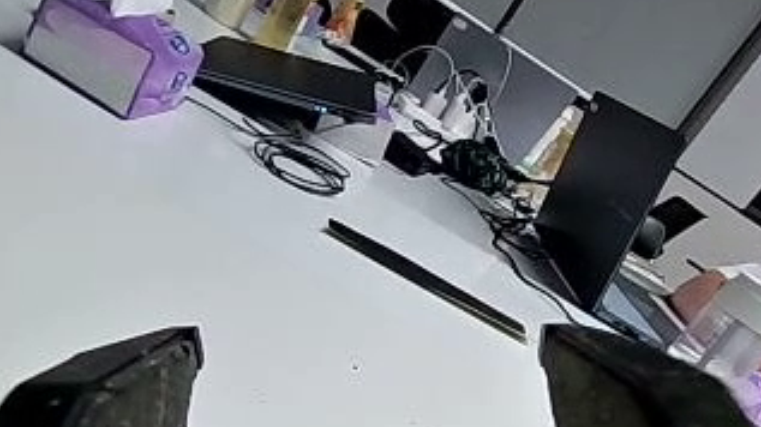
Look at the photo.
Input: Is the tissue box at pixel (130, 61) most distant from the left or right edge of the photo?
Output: Right
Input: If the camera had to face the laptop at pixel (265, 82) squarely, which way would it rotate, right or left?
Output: Left
